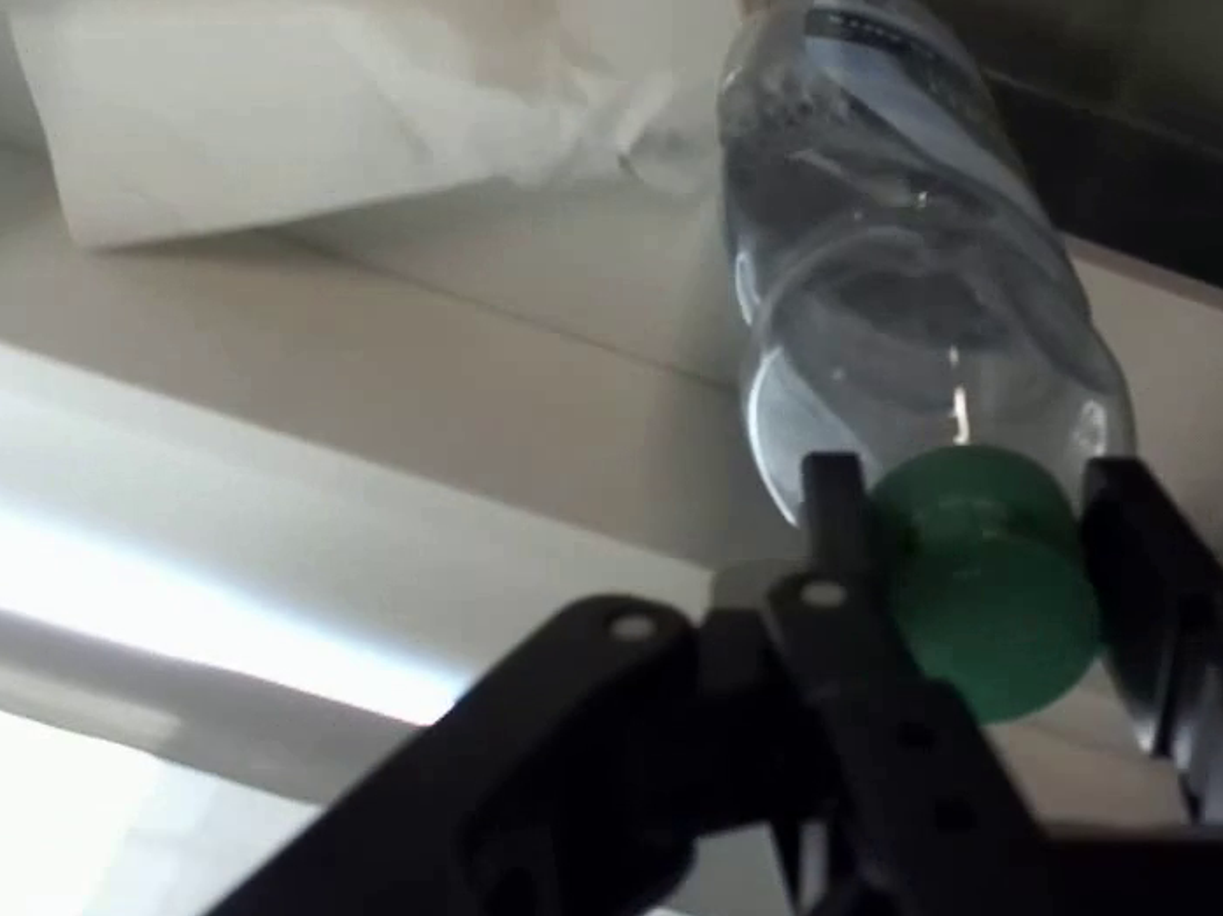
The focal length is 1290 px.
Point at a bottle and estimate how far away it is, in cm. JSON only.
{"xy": [927, 362], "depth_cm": 18.1}
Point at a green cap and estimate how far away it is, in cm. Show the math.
Location: (997, 611)
Endpoints: (954, 448), (1022, 715)
Size in pixels = sqrt((1022 - 954)^2 + (715 - 448)^2) = 276 px
True size ≈ 3.2 cm
Distance = focal length * true size / size in pixels = 1290 * 3.2 / 276 = 15.0 cm
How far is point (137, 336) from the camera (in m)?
0.411
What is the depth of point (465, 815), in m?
0.094
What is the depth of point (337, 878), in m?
0.088
